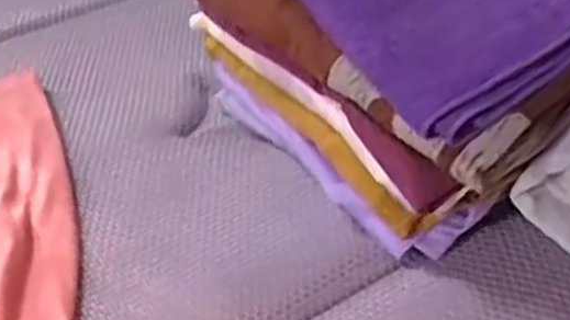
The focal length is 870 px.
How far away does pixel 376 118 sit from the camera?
0.516 metres

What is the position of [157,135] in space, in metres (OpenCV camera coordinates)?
(-0.096, -0.018, 0.676)

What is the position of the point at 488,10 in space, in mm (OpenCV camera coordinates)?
(113, -83, 484)

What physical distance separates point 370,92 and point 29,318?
0.790 ft

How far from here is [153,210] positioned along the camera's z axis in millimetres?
598

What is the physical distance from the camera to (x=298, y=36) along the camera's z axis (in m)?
0.550

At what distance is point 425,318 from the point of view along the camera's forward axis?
0.503 metres

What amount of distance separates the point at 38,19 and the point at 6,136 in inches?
7.72

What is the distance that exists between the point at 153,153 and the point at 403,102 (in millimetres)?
238

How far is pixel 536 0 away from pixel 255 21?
0.184 metres

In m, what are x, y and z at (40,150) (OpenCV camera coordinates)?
(-0.174, -0.006, 0.638)

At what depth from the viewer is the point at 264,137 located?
0.649 meters

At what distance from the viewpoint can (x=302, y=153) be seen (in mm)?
593

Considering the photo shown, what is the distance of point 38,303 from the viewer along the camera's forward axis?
0.530m

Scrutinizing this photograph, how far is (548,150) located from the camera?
51.1 centimetres

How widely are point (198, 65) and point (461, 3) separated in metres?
0.285

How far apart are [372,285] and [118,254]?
165 millimetres

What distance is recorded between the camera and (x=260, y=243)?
559mm
